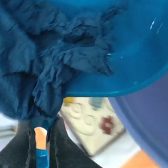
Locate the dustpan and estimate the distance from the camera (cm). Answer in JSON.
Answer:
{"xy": [160, 18], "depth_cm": 11.4}

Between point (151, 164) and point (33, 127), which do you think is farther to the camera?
point (151, 164)

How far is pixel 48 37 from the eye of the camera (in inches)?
4.66

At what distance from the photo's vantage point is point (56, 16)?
114 mm

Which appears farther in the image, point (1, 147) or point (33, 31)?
point (1, 147)

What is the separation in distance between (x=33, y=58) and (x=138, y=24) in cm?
5.3

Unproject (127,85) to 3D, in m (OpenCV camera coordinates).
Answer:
(0.019, 0.001, 0.113)

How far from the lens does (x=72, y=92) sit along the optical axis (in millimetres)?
113

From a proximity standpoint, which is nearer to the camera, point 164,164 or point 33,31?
point 33,31

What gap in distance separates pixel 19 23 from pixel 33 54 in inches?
0.69

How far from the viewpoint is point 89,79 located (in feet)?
0.389

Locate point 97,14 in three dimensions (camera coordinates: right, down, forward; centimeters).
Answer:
(0.6, -3.4, 11.7)

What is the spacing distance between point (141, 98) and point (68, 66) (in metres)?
0.101

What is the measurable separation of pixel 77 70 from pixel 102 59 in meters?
0.013

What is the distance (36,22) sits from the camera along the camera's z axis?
0.374ft

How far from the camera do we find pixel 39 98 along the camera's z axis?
0.112 m

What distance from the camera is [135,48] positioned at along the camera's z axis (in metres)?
0.123

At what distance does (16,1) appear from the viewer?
0.355ft
